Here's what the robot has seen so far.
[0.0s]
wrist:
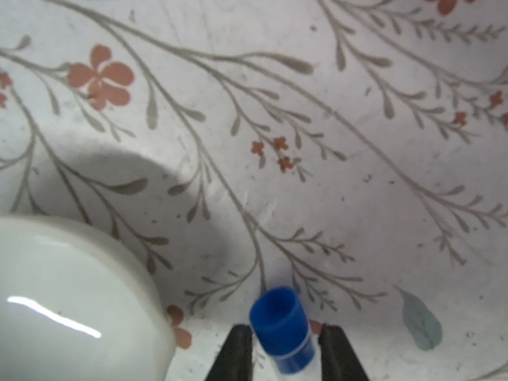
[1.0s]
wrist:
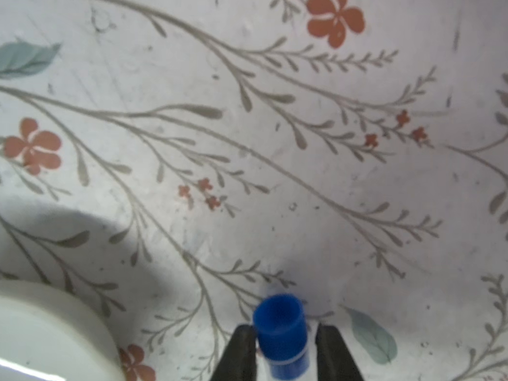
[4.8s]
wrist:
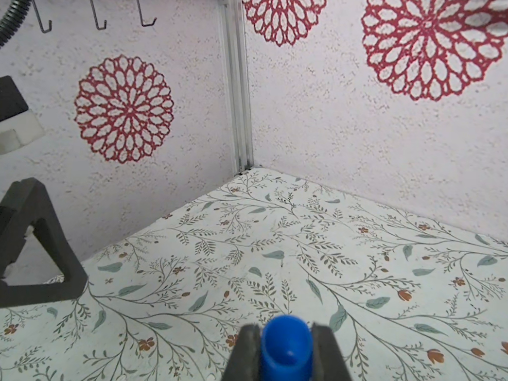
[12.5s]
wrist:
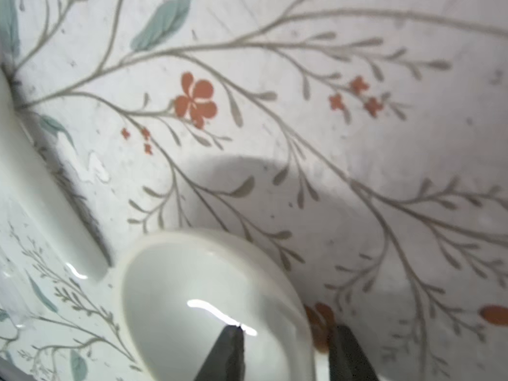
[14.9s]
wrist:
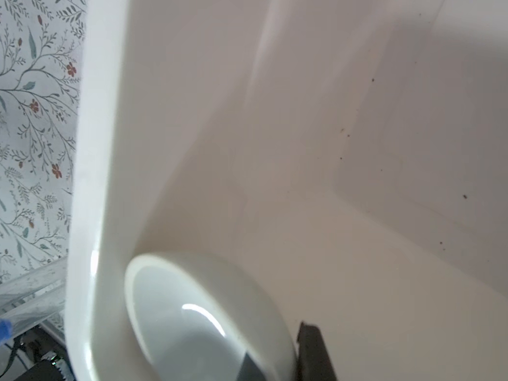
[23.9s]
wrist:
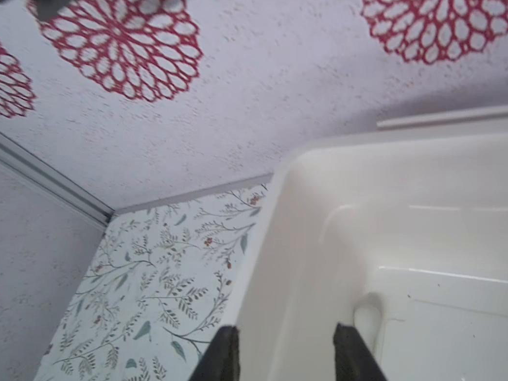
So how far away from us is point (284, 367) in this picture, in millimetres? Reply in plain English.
The z-distance from the camera to point (284, 367) is 241 mm.
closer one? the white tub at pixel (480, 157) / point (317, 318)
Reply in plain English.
Of the white tub at pixel (480, 157) and point (317, 318), the shallower in depth is the white tub at pixel (480, 157).
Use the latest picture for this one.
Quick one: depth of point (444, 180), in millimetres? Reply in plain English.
The range from the camera to point (444, 180) is 214 mm.
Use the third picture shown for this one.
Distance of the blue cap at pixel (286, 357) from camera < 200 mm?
Yes.
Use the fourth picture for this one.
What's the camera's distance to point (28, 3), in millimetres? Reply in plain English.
Point (28, 3) sits 118 mm from the camera.
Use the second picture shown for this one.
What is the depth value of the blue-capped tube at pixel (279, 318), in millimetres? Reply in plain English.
The distance between the lens and the blue-capped tube at pixel (279, 318) is 98 mm.
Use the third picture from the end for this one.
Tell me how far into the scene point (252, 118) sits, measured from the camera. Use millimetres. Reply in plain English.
Point (252, 118) is at a depth of 87 mm.
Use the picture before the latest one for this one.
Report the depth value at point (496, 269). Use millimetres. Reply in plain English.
The distance from the camera to point (496, 269) is 191 mm.
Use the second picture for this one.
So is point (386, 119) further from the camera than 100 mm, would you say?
No.
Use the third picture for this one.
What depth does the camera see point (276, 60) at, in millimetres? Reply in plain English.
From where the picture was taken, point (276, 60) is about 635 mm away.
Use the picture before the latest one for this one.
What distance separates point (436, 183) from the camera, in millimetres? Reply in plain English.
The distance from the camera to point (436, 183) is 196 mm.
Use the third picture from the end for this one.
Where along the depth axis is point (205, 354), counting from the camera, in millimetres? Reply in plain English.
Relative to the camera, point (205, 354) sits at a depth of 110 mm.
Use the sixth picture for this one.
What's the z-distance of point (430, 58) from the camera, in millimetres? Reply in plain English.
Looking through the camera, point (430, 58) is about 342 mm away.
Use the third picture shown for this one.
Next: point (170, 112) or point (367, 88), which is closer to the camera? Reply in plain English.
For point (170, 112) versus point (367, 88), closer to the camera is point (367, 88).
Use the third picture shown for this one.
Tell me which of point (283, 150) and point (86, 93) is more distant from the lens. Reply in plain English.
Between point (283, 150) and point (86, 93), the greater distance from the camera belongs to point (283, 150).
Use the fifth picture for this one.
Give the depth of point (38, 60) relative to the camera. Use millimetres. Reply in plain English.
Along the camera's viewing axis, point (38, 60) is 383 mm out.
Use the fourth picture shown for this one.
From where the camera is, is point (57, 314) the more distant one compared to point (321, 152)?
Yes.
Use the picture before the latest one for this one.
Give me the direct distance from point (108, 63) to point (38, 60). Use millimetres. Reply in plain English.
Point (108, 63) and point (38, 60) sit about 393 mm from each other.
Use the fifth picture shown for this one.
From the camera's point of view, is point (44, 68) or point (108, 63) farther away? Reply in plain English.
Of point (108, 63) and point (44, 68), the one sitting further away is point (44, 68).
